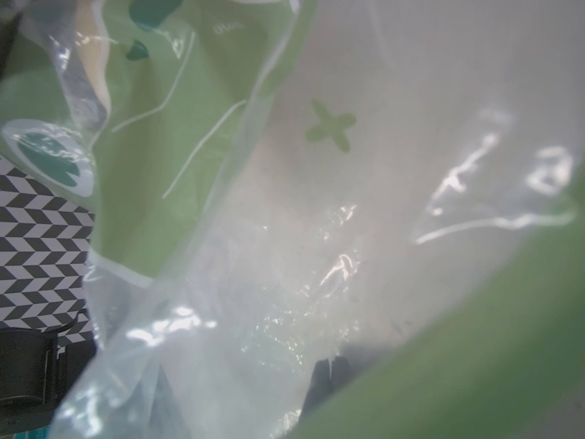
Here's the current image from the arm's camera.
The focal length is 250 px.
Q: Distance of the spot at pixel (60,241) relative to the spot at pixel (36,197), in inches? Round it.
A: Roughly 4 in in a straight line.
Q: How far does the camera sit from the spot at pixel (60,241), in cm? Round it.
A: That's 54 cm.
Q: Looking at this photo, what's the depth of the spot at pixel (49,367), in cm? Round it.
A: Maybe 28 cm.
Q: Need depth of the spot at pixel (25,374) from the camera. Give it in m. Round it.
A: Depth: 0.27 m.
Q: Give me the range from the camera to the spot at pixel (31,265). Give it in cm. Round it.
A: Approximately 53 cm.
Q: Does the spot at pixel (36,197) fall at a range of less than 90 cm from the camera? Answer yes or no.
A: yes
